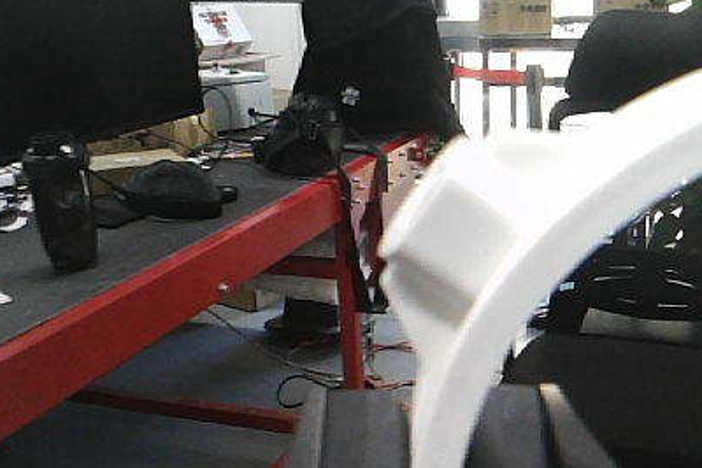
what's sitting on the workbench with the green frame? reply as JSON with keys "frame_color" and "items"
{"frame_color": "red, not green", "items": ["dark bottle", "black cap", "black screen", "black bag"]}
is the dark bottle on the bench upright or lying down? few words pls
Standing upright.
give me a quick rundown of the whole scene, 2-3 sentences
It's a cluttered indoor workspace with a red-framed workbench holding a dark bottle, a black cap, a screen and a black bag. A curved white part fills the right foreground, with dark gripper jaws at the bottom edge. Black chairs are on the right, and cables run across the floor under the bench.
what is distance of the dark bottle located at (62, 202) to the camera
Answer in metres.
~1.29 meters
Looking at this photo, what's the depth of the object located at (467, 219)? Answer in metres.
~0.09 meters
How long is the dark bottle located at (62, 202), as best you can tell? Answer in metres.
~0.22 meters
